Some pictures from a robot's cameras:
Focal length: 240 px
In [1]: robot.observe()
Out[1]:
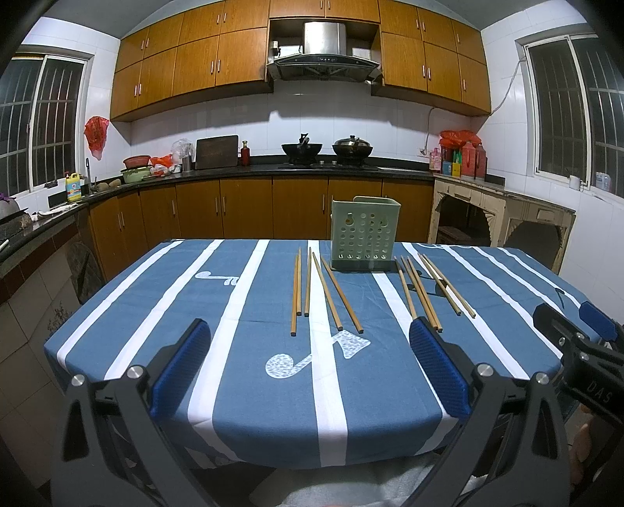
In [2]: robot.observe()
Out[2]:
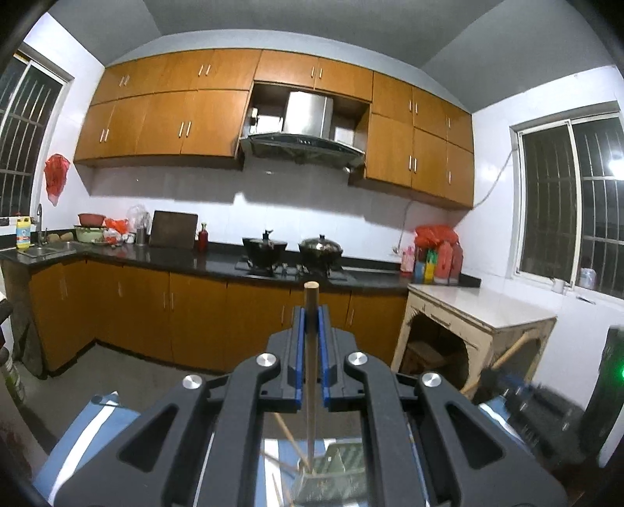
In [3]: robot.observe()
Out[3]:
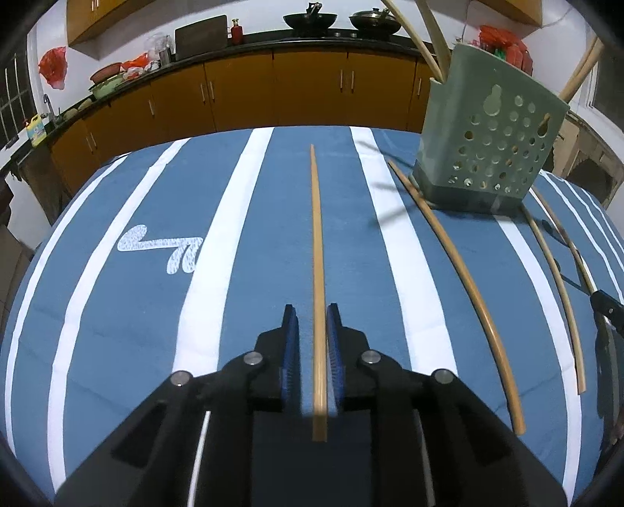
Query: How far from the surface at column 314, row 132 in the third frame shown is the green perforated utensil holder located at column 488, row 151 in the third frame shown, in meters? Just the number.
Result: 0.210
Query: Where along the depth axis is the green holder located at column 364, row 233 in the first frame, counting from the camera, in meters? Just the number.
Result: 0.454
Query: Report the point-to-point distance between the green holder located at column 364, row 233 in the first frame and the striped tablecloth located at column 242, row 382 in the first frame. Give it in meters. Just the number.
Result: 0.340
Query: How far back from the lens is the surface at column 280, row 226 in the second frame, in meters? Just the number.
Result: 1.888
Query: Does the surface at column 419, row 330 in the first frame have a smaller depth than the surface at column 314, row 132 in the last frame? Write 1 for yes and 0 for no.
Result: 1
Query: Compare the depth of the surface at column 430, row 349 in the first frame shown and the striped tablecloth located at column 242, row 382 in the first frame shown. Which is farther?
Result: striped tablecloth located at column 242, row 382 in the first frame shown
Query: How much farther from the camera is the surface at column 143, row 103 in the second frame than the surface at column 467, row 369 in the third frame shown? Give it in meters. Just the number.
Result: 1.130
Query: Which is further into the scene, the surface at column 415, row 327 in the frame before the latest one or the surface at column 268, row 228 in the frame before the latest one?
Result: surface at column 268, row 228 in the frame before the latest one
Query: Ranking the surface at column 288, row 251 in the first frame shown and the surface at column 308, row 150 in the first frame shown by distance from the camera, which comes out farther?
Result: surface at column 308, row 150 in the first frame shown
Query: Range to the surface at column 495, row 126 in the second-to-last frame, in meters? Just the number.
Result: 1.400
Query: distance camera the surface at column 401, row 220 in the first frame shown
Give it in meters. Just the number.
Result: 1.654
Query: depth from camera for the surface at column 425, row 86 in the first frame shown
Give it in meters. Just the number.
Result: 1.411
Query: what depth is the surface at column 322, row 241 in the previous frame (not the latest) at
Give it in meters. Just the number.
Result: 1.611
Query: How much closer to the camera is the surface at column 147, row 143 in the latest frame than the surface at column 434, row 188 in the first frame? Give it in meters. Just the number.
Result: 0.349
